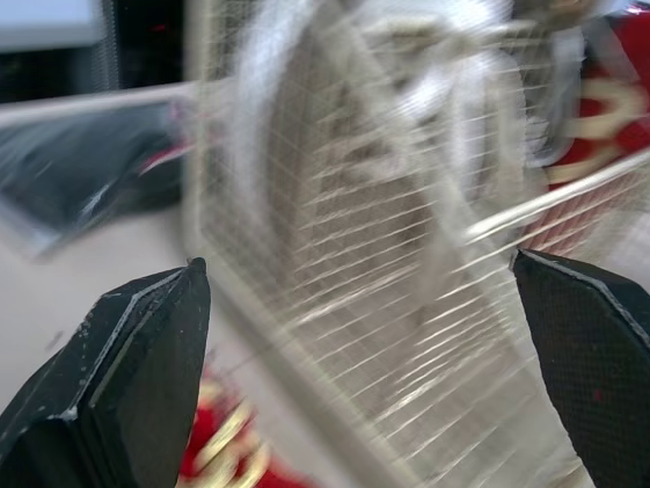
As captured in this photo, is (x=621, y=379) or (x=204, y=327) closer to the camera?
(x=621, y=379)

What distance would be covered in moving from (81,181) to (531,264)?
1.051 feet

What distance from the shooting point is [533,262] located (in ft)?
0.309

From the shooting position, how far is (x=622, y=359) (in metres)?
0.065

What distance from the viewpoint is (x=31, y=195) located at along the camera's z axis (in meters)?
0.313

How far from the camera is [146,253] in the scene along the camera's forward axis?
0.301 metres

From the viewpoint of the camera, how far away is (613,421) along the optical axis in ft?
0.223

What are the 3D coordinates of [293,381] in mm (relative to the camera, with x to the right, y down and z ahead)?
(-17, 73, 240)

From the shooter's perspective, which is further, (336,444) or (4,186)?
(4,186)

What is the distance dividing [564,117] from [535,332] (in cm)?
20.1

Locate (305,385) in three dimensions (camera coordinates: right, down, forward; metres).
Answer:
(-0.010, 0.073, 0.235)

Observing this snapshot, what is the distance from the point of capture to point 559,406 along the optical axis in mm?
84

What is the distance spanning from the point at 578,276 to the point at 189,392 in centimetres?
7.2

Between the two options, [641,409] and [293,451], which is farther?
[293,451]

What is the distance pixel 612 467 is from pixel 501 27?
0.191m

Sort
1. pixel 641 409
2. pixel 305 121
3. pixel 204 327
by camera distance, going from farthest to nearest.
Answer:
pixel 305 121 → pixel 204 327 → pixel 641 409

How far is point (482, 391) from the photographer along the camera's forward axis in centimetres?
24.9

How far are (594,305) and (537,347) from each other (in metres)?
0.024

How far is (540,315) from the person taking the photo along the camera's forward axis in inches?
3.62

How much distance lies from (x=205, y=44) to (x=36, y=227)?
0.187m

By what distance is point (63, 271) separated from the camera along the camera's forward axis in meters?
0.275

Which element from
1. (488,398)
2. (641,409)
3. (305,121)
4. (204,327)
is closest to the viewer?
(641,409)

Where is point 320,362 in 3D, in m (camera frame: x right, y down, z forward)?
(-0.002, 0.063, 0.243)
